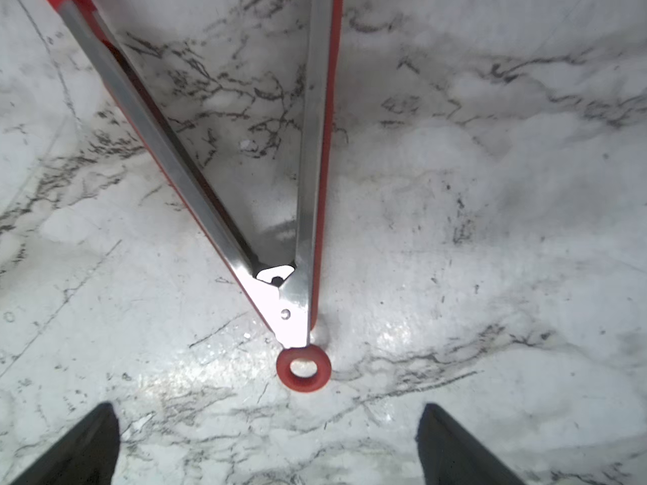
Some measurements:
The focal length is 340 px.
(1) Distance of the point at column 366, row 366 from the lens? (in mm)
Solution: Its depth is about 160mm.
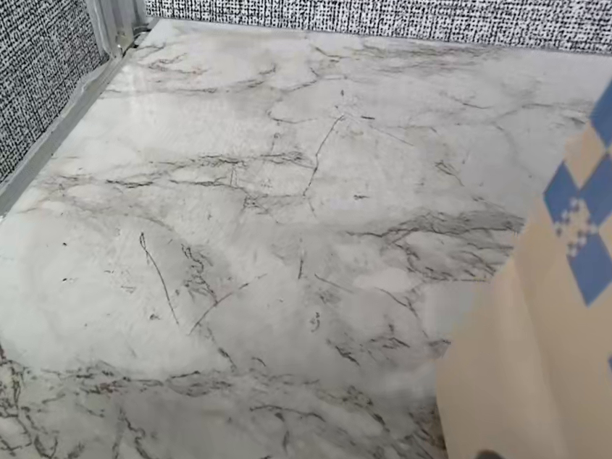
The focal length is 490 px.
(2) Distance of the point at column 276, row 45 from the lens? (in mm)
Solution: Its depth is about 385mm.
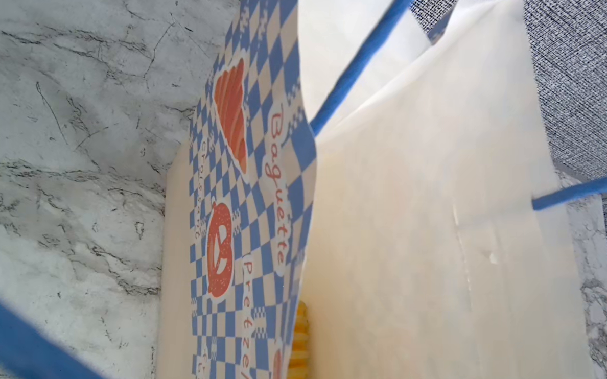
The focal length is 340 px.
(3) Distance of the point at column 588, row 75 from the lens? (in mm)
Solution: Its depth is about 599mm.
